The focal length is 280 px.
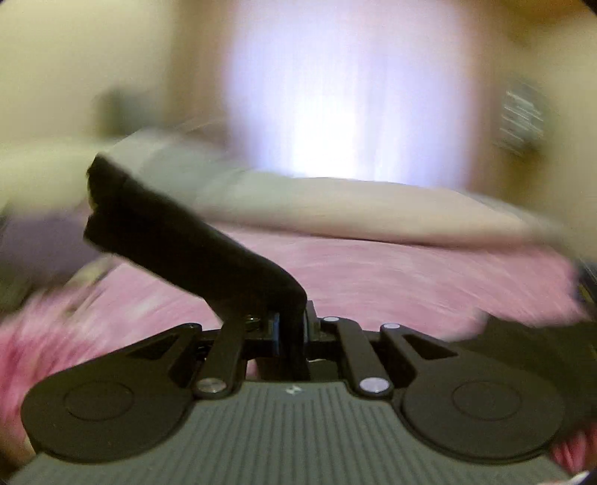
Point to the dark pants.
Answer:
(179,239)

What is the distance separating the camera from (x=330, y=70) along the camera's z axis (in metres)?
1.691

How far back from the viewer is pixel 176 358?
0.230 ft

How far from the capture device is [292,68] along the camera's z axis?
5.581 feet

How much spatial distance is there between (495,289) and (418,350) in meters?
0.629

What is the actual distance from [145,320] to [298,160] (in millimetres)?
1750

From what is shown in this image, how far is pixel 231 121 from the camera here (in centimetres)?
186.5

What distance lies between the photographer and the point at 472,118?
5.536 feet

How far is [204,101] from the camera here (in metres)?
1.826

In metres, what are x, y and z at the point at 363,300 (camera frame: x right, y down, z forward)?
(0.120, 0.104, 0.471)

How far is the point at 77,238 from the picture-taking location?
1.473 ft

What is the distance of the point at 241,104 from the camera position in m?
1.819

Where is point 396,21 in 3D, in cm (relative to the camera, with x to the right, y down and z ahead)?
(74.9, -162.4, 148.8)

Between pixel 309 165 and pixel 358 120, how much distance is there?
487 millimetres

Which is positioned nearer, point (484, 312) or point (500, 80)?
point (484, 312)

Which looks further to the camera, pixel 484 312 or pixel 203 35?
pixel 203 35

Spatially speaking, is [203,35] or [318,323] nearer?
[318,323]

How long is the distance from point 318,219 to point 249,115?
4.561 ft
